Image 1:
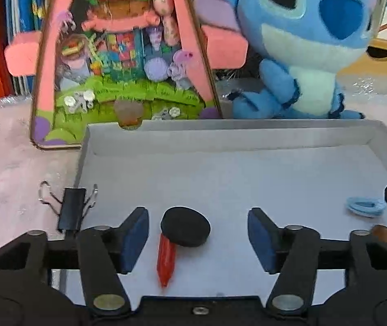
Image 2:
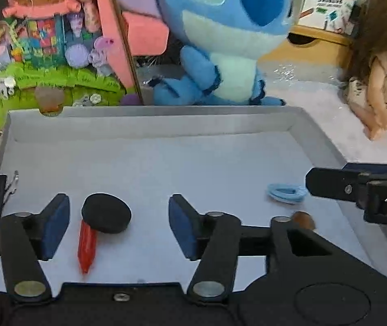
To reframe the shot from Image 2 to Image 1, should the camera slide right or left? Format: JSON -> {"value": "left"}
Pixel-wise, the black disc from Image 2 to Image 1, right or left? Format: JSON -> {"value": "right"}
